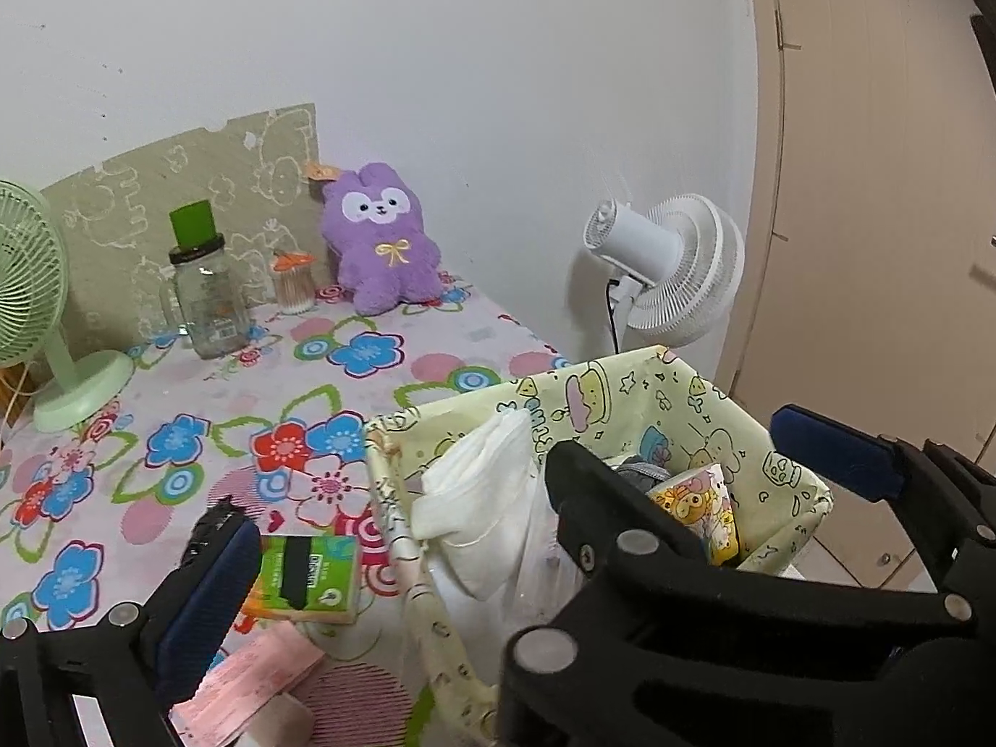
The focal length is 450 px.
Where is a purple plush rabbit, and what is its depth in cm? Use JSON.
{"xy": [379, 238], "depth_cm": 52.8}
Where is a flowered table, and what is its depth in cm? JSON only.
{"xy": [318, 397], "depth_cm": 41.6}
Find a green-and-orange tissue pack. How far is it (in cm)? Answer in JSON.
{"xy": [310, 578], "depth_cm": 22.9}
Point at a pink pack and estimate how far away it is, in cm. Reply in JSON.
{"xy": [260, 680], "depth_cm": 18.9}
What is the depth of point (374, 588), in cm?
25.0
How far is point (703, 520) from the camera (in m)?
0.20
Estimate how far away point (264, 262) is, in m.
0.60
